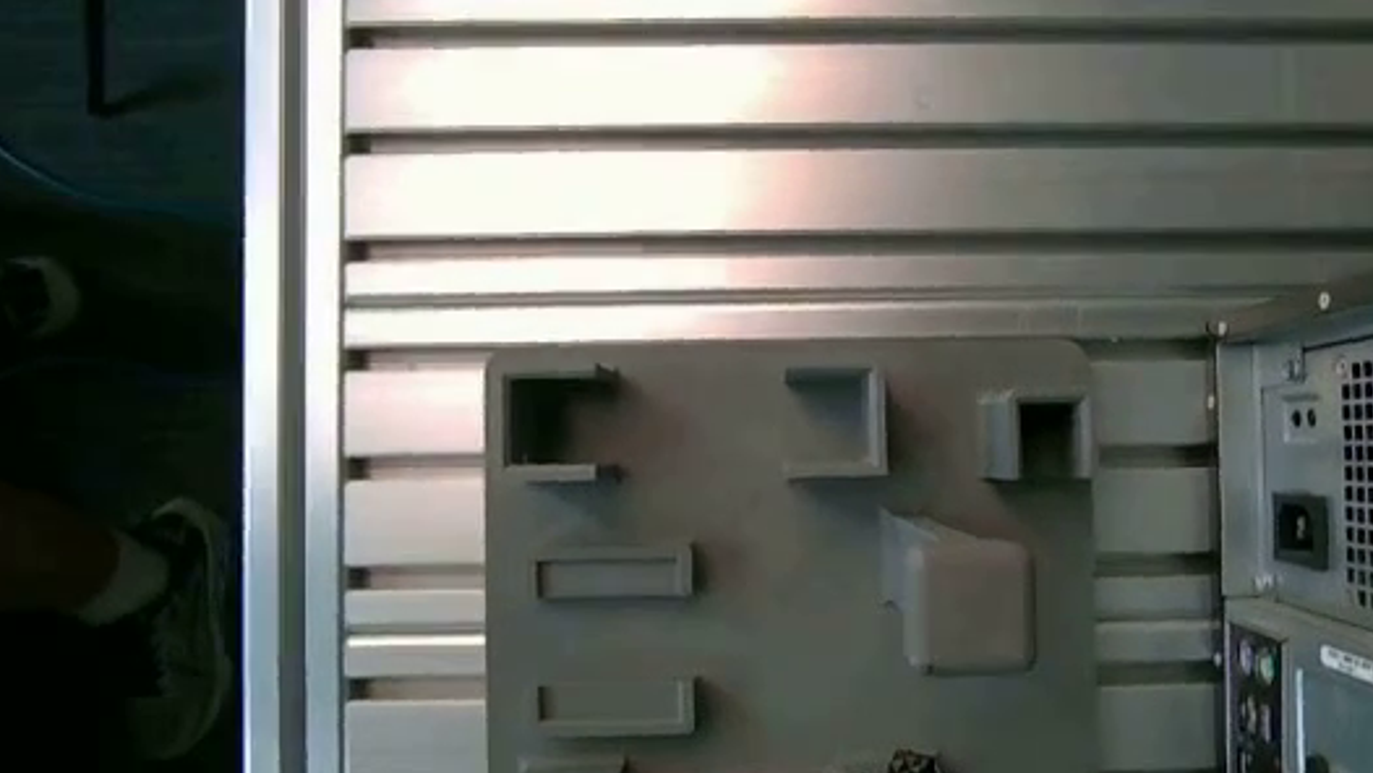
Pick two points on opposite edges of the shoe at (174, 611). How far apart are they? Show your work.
Actual span ~ 28.3 cm
Edges: (172, 502), (178, 756)
Span in the image = sqrt((178 - 172)**2 + (756 - 502)**2) = 254 px
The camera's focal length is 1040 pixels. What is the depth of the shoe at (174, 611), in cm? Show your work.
Distance = focal length * actual span / span in the image = 1040 * 28.3 / 254 = 115.9 cm
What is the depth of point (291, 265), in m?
0.380
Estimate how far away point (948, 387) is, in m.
0.374
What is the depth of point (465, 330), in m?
0.377
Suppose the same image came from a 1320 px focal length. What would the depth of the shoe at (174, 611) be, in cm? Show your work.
Distance = focal length * actual span / span in the image = 1320 * 28.3 / 254 = 147.1 cm
